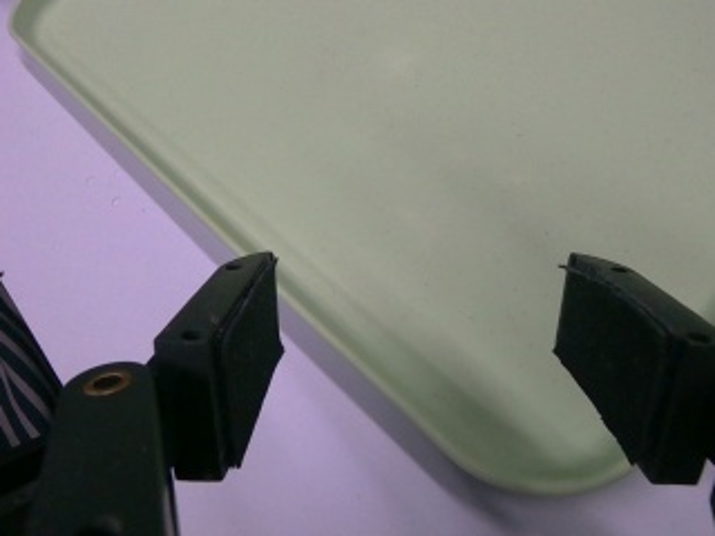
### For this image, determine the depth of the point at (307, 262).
171 mm

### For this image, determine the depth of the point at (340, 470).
141 mm

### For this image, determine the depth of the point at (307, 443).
147 mm

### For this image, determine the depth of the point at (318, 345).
159 mm

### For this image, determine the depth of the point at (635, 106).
164 mm

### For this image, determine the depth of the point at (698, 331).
68 mm

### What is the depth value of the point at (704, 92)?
160 mm

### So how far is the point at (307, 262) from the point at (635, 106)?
127 mm

